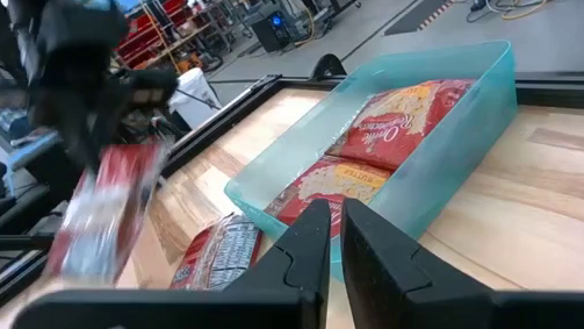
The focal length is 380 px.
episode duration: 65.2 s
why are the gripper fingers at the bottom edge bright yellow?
They aren't yellow, the gripper fingers at the bottom edge are black.
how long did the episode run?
The episode ran for 65.2 s.
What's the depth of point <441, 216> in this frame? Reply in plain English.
In camera coordinates, point <441, 216> has a depth of 0.308 m.
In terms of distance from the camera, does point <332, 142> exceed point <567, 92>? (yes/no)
yes
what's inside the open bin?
Two red snack bags
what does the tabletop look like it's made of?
Wood
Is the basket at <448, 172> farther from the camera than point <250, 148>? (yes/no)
no
